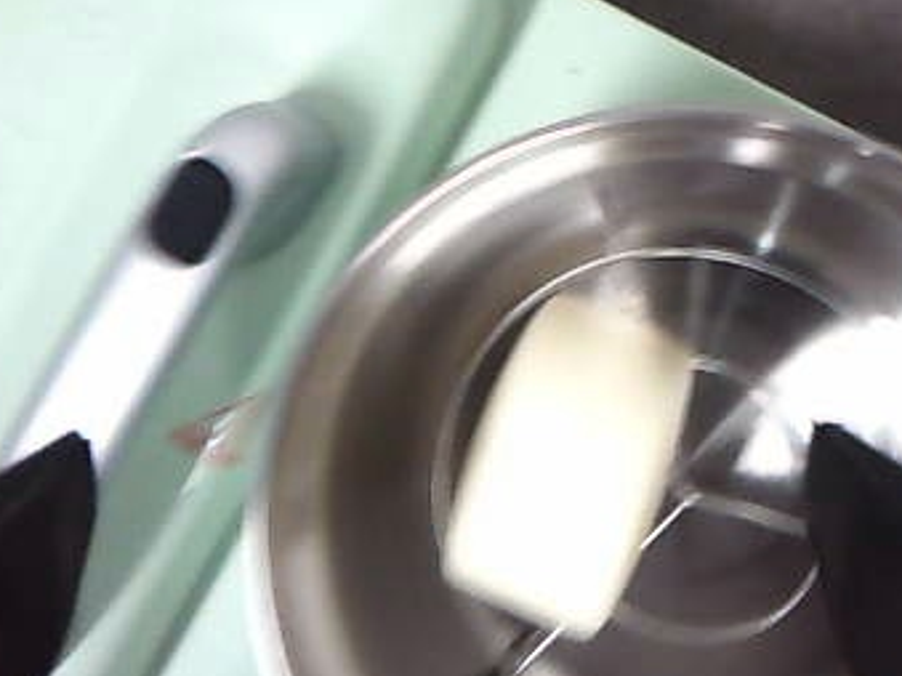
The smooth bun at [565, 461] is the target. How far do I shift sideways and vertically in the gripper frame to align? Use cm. 2.0 centimeters right, then 5.1 centimeters down
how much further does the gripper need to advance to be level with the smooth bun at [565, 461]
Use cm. 7.6 centimeters
